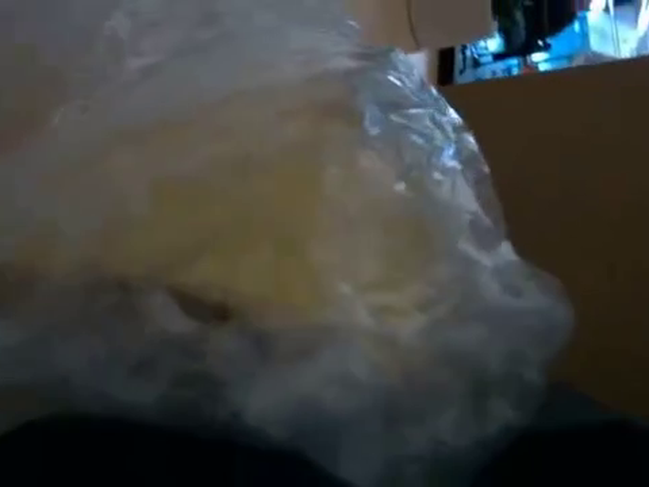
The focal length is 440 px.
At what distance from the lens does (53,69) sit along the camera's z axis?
128 mm

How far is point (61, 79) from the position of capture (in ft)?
0.424

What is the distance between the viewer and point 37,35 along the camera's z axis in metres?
0.124

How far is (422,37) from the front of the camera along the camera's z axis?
0.451 m

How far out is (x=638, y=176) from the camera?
0.132m

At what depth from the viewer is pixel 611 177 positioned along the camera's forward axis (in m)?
0.136
